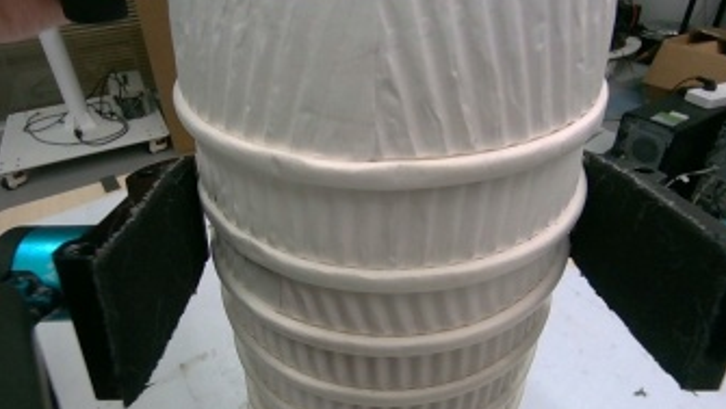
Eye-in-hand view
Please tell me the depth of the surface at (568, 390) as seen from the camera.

The estimated depth of the surface at (568, 390) from the camera is 0.360 metres.

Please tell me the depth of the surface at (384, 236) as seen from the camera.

The estimated depth of the surface at (384, 236) from the camera is 0.065 metres.

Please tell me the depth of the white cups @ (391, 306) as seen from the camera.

The estimated depth of the white cups @ (391, 306) from the camera is 0.073 metres.

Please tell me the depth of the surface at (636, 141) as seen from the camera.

The estimated depth of the surface at (636, 141) from the camera is 1.518 metres.

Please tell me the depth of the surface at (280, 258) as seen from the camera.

The estimated depth of the surface at (280, 258) from the camera is 0.071 metres.

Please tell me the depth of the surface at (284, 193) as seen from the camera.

The estimated depth of the surface at (284, 193) from the camera is 0.065 metres.

